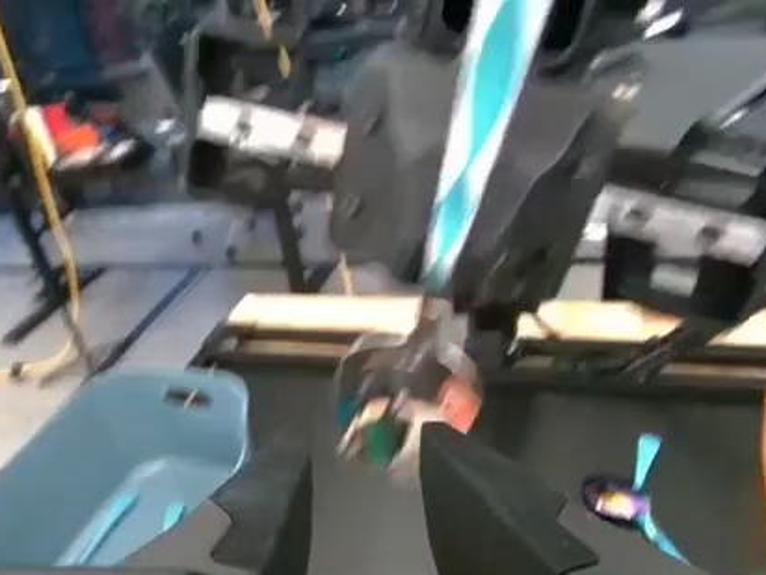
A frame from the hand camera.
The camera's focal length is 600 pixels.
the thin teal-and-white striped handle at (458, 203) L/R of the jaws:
right
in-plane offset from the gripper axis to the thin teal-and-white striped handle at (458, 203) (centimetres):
right: 2, up: 4
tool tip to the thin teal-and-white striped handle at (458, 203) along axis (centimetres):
1
